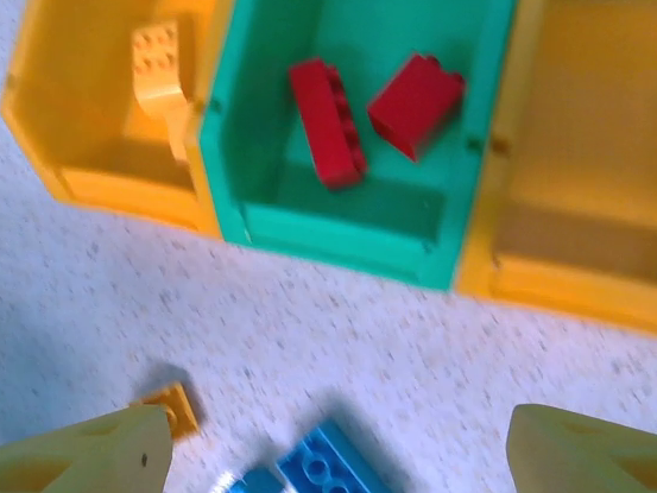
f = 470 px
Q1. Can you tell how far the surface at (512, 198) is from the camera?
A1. 243 mm

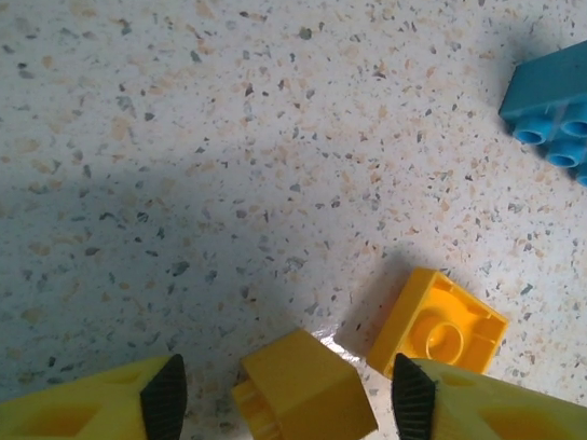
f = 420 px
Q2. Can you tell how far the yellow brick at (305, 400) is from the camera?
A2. 84 mm

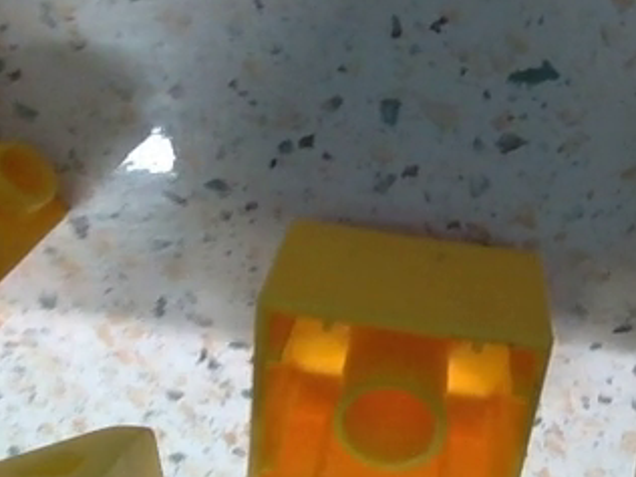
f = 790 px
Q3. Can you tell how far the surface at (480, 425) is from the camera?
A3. 104 mm

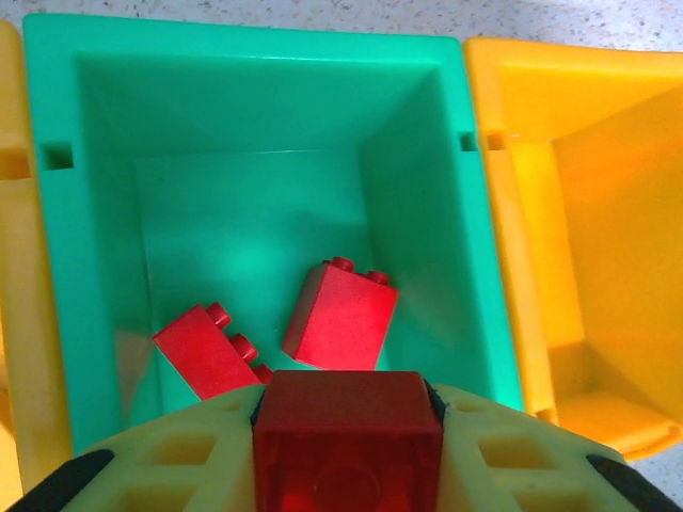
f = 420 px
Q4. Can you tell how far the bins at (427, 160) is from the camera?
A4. 142 mm

